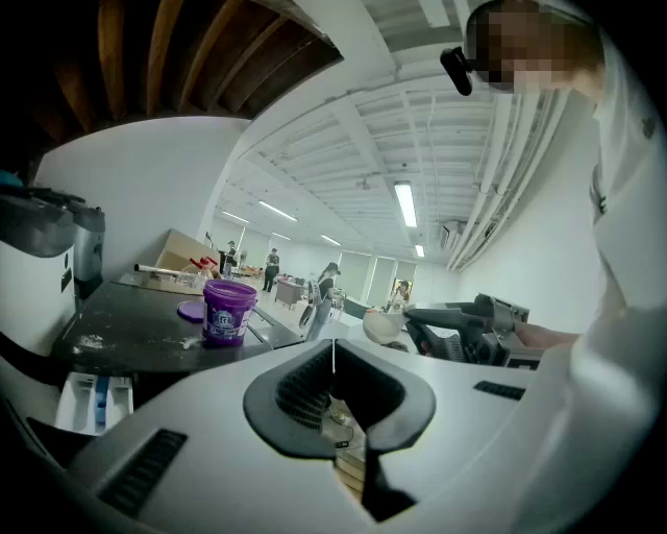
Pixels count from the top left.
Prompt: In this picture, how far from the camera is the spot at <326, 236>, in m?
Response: It's about 5.153 metres away.

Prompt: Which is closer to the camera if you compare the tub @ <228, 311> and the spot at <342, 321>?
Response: The tub @ <228, 311> sits closer.

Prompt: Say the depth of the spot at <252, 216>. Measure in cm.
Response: I'd estimate 471.7 centimetres.

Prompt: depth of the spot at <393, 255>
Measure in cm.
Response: 474.4 centimetres.

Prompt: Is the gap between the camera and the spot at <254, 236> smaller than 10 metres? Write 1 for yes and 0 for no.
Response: 1

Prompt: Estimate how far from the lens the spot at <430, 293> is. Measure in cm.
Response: Approximately 414.3 centimetres.

